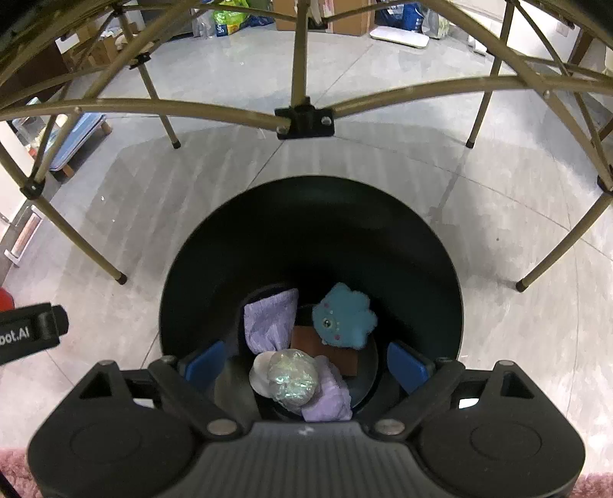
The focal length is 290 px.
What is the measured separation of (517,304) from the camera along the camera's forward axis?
448 mm

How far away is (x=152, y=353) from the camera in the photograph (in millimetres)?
453

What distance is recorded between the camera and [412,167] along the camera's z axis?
23.90 inches

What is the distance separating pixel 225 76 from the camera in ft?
3.015

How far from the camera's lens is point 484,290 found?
1.530ft

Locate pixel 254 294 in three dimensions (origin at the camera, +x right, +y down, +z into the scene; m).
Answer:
(-0.068, 0.024, 0.363)

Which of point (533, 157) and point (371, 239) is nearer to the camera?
point (371, 239)

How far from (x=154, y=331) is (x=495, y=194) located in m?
0.811

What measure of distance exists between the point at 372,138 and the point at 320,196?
51.7 cm

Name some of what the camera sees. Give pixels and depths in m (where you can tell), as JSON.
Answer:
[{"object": "black round bin", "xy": [306, 214], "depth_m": 0.273}, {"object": "shiny crumpled foil ball", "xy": [292, 377]}, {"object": "blue plush toy", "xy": [345, 318], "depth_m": 0.379}]

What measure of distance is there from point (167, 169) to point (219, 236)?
57.9 centimetres

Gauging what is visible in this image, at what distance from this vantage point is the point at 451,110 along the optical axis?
2.393 ft

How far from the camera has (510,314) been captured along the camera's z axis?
17.38 inches

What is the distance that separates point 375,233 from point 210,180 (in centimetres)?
50.5

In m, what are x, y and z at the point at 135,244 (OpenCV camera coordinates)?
(-0.393, -0.074, 0.563)

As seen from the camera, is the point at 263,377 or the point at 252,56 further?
the point at 252,56

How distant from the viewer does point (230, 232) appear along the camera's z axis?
0.816 feet
